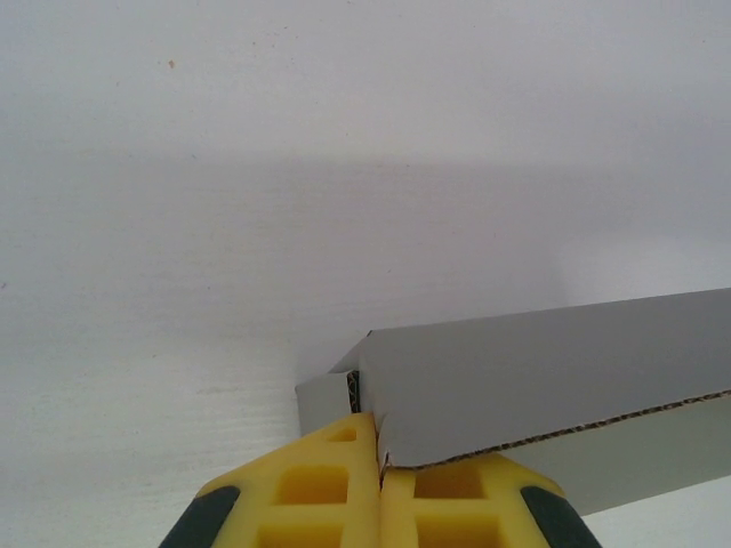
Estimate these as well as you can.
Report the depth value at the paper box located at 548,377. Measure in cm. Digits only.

9.4

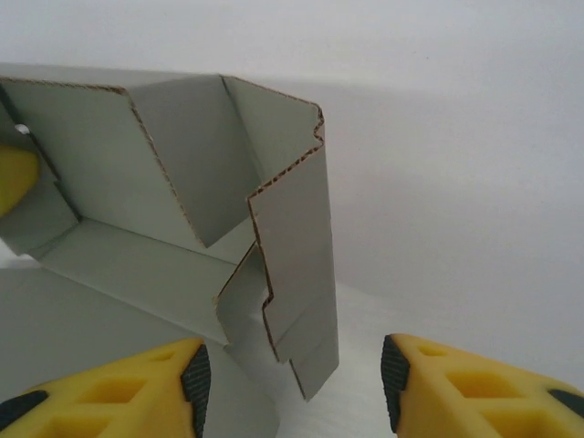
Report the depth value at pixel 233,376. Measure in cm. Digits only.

18.2

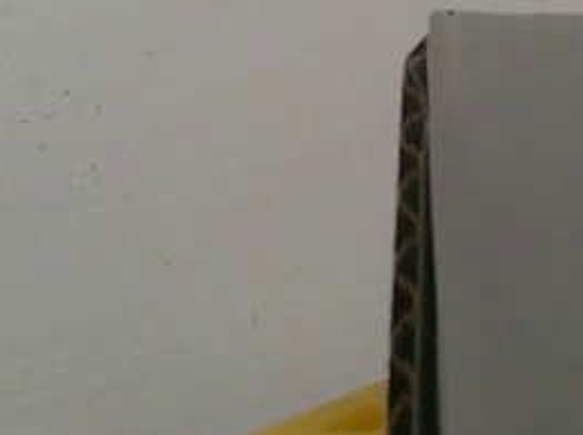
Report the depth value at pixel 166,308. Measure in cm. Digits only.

18.0

